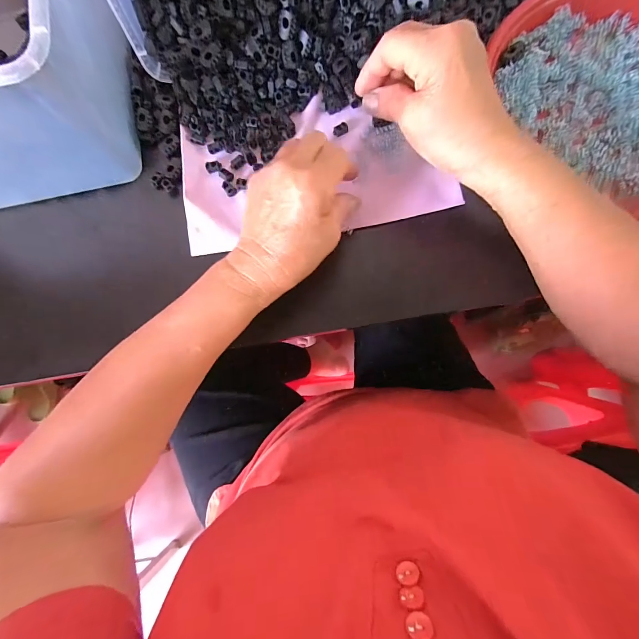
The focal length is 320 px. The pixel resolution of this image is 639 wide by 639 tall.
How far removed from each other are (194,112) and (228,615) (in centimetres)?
40.0

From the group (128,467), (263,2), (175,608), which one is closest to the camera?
(175,608)

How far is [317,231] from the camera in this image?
23.2 cm

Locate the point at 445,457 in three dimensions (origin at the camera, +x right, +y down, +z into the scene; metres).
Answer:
(0.088, 0.096, 0.225)

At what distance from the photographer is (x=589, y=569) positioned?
157mm

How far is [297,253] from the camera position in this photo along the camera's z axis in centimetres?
23.3

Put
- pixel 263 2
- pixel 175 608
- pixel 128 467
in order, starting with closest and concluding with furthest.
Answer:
pixel 175 608 < pixel 128 467 < pixel 263 2

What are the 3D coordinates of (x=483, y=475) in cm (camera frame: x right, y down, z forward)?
(10.7, 10.2, 21.1)

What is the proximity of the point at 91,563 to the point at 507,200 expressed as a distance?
36.9 cm

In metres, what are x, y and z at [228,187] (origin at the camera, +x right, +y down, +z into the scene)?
(-0.090, -0.131, 0.319)

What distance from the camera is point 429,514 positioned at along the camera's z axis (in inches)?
7.70

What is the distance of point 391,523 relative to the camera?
197 mm

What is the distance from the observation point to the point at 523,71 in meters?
0.303

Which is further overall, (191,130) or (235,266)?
(191,130)

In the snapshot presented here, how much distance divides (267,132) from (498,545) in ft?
1.213

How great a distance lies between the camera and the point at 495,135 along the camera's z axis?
0.211m

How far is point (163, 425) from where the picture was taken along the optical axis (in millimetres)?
251

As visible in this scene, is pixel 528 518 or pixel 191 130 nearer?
pixel 528 518

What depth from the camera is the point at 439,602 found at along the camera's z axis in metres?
0.161

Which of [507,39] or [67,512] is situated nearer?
[67,512]

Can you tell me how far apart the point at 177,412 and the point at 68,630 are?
12.9 cm

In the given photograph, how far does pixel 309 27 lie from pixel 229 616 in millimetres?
455

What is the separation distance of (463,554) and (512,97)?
0.373 m
